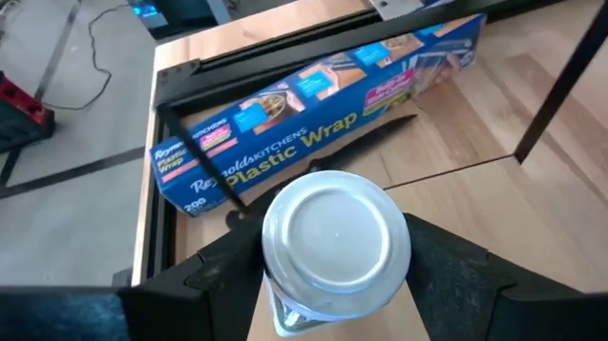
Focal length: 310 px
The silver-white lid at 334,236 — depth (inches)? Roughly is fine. 3 inches.
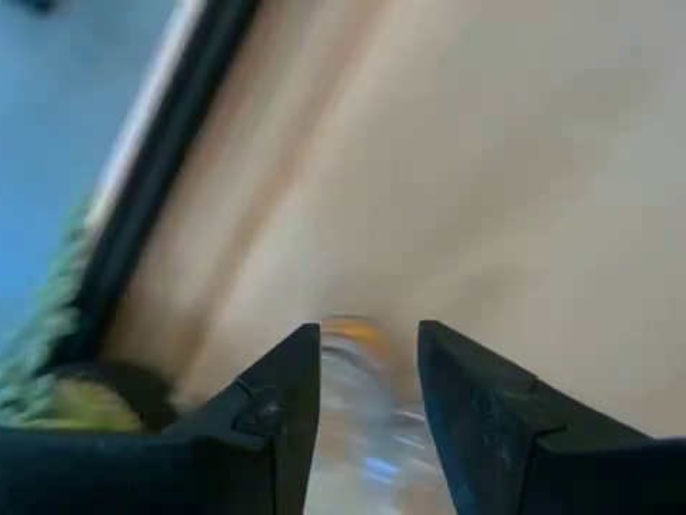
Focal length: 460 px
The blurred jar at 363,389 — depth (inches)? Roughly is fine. 7 inches.
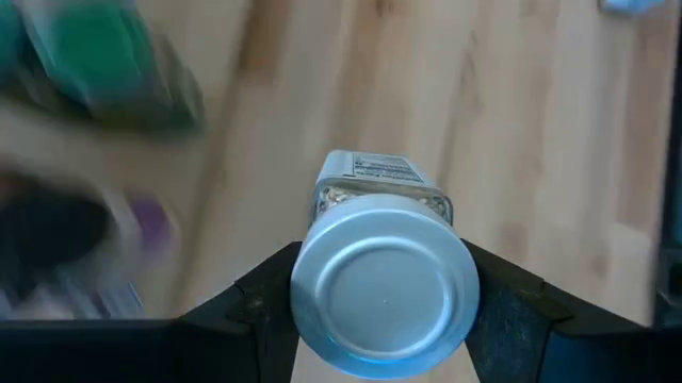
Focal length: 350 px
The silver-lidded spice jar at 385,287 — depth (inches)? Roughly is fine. 3 inches.
